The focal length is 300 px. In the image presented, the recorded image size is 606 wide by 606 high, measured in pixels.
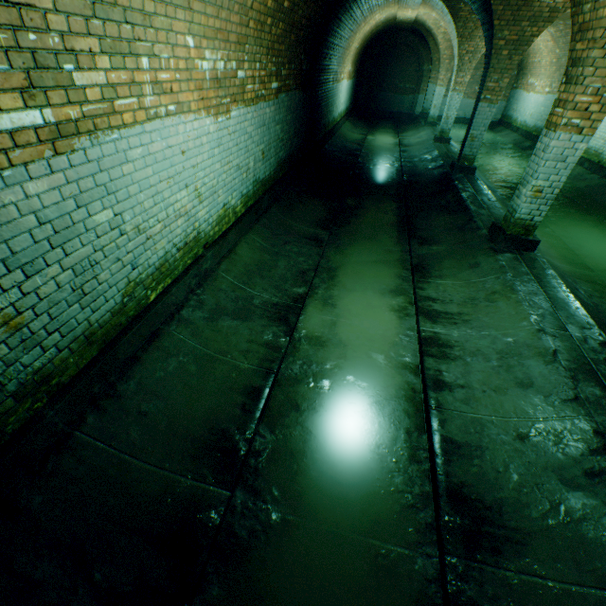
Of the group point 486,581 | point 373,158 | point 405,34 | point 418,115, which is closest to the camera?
point 486,581

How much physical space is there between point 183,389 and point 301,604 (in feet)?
6.35

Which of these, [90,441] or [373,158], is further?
[373,158]

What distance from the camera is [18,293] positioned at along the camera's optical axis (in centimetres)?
198

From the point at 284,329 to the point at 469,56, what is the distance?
13.5 meters

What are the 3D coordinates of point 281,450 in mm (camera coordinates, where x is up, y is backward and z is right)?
(-1385, -2850, -200)

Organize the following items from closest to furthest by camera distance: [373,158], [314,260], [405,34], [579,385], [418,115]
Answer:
[579,385], [314,260], [373,158], [405,34], [418,115]

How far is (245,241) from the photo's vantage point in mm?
5102

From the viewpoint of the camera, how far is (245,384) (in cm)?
323

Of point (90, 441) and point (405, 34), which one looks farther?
point (405, 34)

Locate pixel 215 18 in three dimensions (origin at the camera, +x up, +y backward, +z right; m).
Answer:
(3.13, -3.33, -0.96)

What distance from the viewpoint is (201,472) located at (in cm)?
253

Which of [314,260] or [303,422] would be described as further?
[314,260]

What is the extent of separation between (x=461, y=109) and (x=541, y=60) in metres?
5.36

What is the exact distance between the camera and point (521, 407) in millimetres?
3047

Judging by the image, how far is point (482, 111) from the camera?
27.2 feet

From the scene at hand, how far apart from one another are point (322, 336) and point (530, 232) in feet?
13.7

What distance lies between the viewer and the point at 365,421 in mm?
3125

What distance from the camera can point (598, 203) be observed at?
28.8 ft

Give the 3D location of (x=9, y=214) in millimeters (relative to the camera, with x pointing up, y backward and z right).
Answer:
(537, -1838, -1778)

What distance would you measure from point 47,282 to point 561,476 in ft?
14.0

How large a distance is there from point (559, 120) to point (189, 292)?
567 centimetres

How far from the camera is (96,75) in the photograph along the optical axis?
218 centimetres
